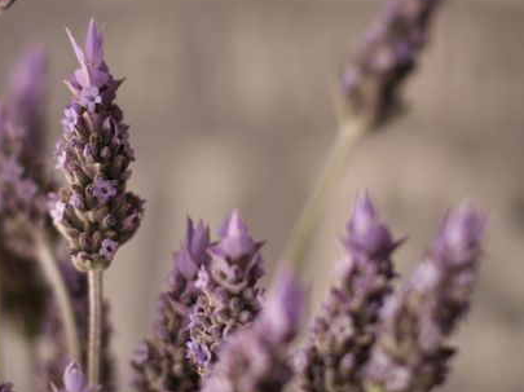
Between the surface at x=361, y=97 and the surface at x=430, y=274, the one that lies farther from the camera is the surface at x=361, y=97.
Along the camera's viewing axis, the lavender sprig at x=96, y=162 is 0.285 metres out.
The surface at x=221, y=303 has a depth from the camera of 0.280 metres.
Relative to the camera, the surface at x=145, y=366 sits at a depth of 0.310 metres.
